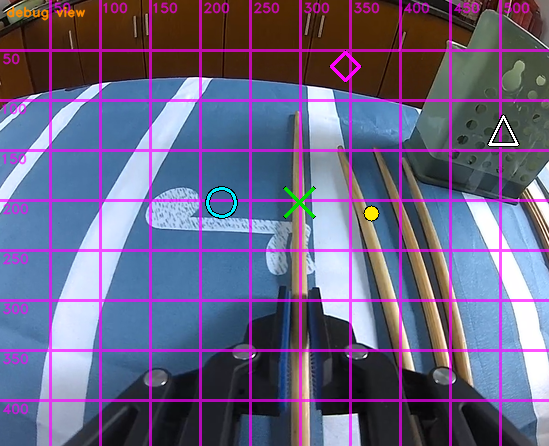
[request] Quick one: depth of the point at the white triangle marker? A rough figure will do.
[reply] 15 centimetres
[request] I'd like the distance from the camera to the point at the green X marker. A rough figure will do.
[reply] 17 centimetres
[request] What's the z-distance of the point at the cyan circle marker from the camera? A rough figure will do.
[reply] 17 centimetres
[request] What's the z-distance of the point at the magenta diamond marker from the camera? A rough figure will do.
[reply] 114 centimetres
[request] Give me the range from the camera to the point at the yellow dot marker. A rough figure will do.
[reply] 17 centimetres
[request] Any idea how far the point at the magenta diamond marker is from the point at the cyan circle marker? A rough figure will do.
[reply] 126 centimetres
